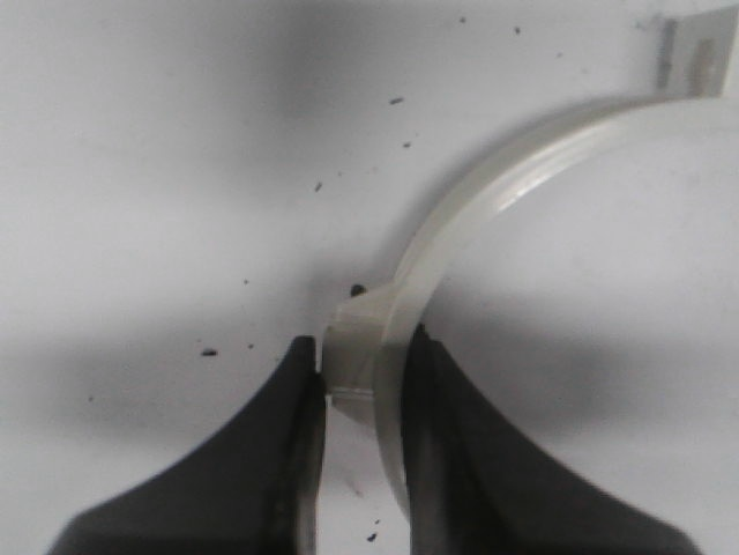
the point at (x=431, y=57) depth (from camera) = 12 centimeters.
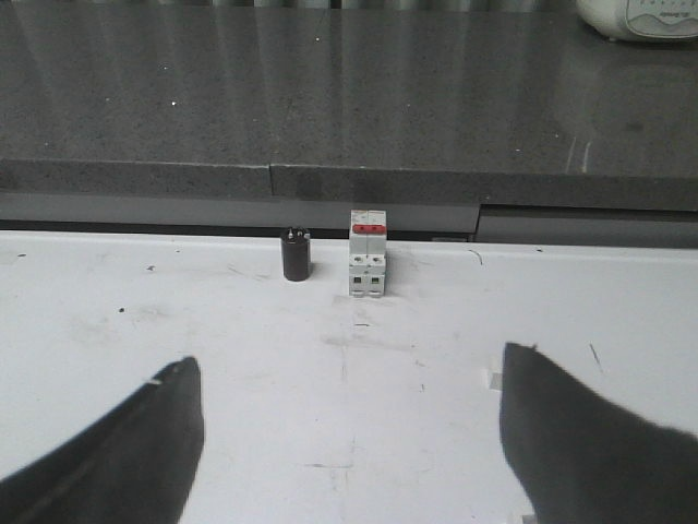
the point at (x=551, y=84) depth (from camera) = 74 centimeters.
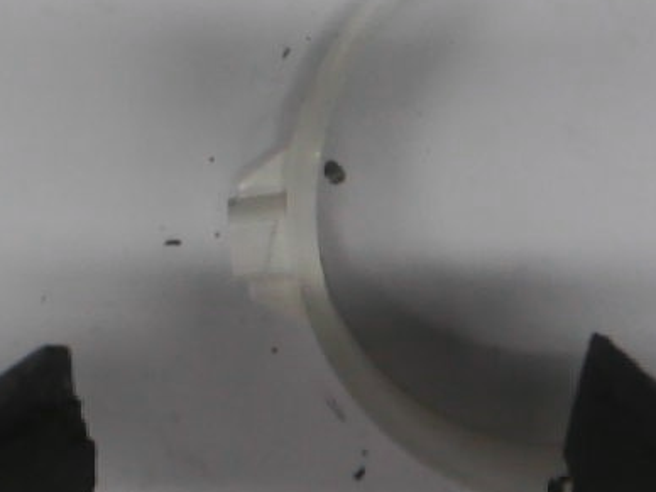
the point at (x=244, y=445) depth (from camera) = 19 centimeters.
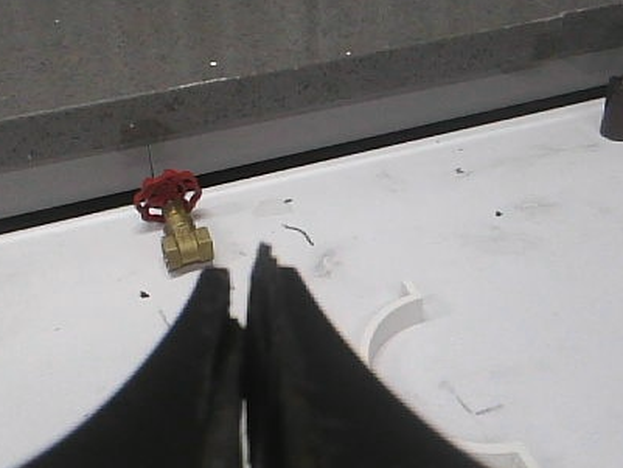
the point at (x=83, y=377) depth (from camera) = 47 centimeters.
